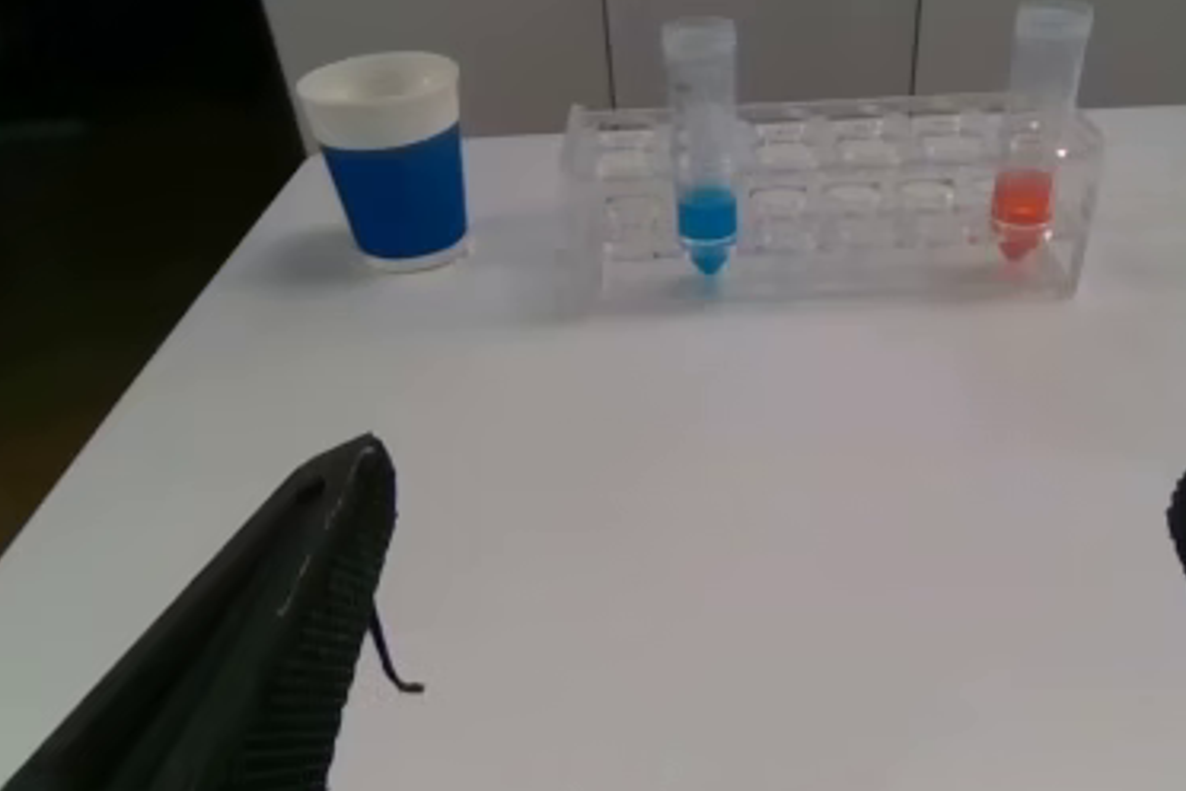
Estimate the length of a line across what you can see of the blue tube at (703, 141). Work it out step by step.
Real size ≈ 11.0 cm
Edges: (697, 19), (710, 274)
Size in pixels = √((710 − 697)² + (274 − 19)²) = 255 px
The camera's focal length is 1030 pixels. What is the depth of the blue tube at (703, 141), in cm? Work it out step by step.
Depth = focal length × real size / size in pixels = 1030 × 11.0 / 255 = 44.4 cm
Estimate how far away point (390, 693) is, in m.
0.324
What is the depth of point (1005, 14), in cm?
122.4
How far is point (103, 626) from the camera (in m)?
0.353
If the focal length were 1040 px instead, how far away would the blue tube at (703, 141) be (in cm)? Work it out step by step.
Depth = focal length × real size / size in pixels = 1040 × 11.0 / 255 = 44.9 cm
